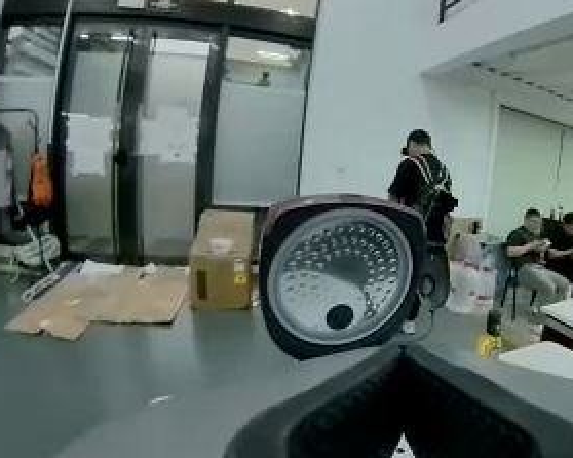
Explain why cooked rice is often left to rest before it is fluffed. Resting lets the moisture spread evenly, so the grains firm up and break less when fluffed.
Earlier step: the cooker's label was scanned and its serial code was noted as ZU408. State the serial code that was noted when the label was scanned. The serial code noted was ZU408.
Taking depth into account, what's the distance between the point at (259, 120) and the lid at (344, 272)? Somewhere around 9.7 feet.
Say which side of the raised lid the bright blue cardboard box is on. Left side, but the box is brown.
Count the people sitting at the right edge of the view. Two.
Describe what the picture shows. A raised lid with a round, dimpled metal inner plate is in front of the camera, in a room with glass doors, cardboard on the floor and a few people in the background.
